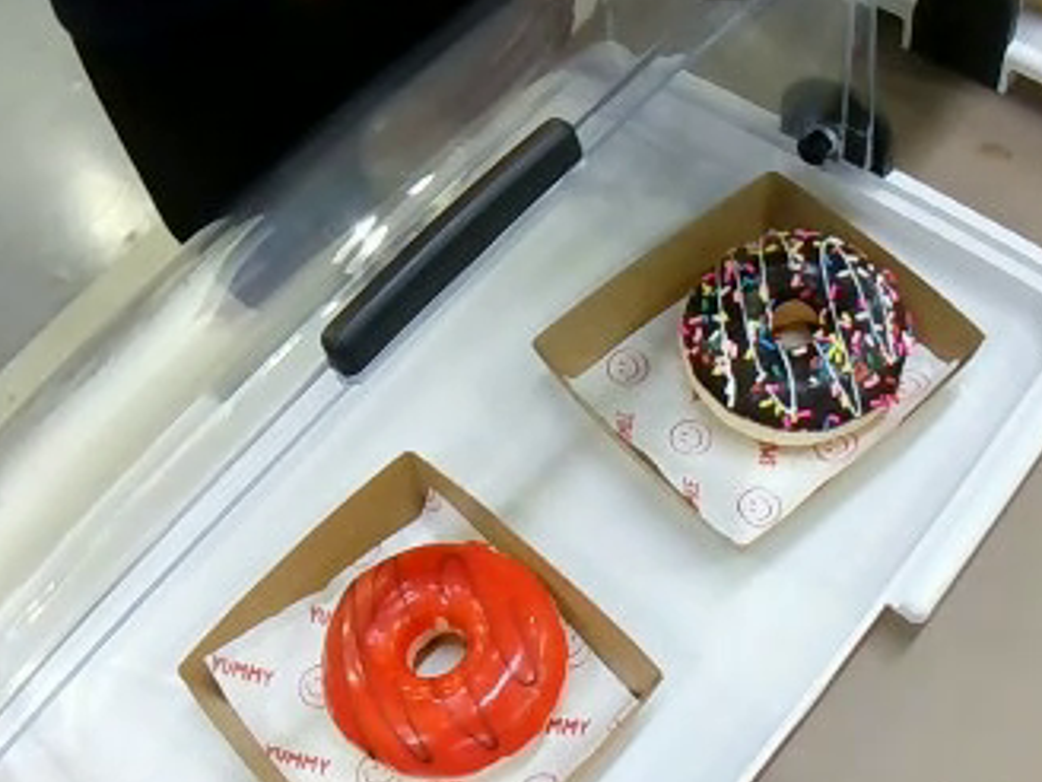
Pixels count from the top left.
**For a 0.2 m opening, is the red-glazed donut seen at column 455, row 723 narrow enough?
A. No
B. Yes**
B

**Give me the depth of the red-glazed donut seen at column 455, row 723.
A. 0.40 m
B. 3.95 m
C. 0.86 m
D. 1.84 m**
A

